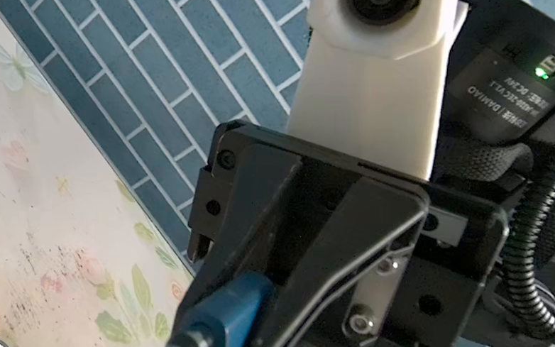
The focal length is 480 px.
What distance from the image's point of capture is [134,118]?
0.649 m

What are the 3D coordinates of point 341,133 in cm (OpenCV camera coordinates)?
(1.8, -1.2, 17.3)

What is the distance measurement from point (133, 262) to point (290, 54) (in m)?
0.304

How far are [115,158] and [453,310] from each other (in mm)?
573

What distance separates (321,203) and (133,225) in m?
0.450

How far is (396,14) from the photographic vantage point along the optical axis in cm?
14.4

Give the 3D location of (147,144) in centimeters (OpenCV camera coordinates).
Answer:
(-18.4, -3.7, 66.5)

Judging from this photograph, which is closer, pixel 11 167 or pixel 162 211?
pixel 11 167

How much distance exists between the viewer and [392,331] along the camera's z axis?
0.179 meters

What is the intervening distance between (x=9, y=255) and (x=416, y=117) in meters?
0.334

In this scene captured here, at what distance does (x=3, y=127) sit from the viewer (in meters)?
0.424

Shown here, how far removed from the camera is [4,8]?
1.909 feet

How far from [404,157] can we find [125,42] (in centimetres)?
52.3

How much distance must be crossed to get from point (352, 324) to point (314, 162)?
4.8 cm

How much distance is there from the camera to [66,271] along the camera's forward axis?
0.417 m

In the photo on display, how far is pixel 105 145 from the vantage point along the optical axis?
2.174 feet

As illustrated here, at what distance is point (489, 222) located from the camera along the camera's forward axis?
0.581 ft

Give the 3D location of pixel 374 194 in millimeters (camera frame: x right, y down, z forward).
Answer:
(25, 6, 159)

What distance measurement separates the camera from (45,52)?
1.996 feet
